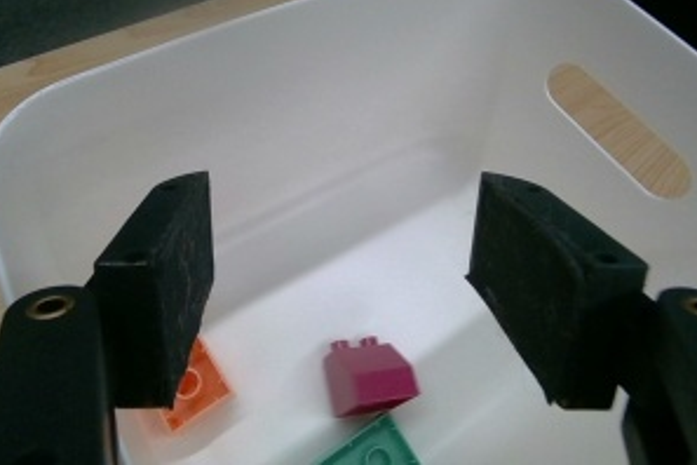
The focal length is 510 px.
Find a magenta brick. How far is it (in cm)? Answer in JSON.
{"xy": [371, 372], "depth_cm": 23.5}
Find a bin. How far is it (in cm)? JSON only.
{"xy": [325, 113], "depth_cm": 25.8}
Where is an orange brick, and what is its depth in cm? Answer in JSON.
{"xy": [198, 388], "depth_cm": 22.6}
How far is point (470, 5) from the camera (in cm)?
25.0
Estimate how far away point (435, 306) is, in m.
0.287
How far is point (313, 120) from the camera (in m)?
0.258
